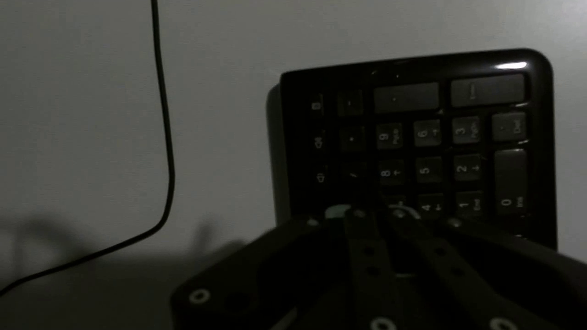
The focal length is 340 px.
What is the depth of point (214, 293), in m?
0.087
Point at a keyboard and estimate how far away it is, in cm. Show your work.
Pixel: (407, 98)
Edges: (286, 155), (553, 148)
Size in pixels = √((553 - 286)² + (155 - 148)²) = 267 px
True size ≈ 13.5 cm
Distance from the camera = focal length · true size / size in pixels = 340 · 13.5 / 267 = 17.2 cm
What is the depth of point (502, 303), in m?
0.075
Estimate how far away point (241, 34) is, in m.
0.208
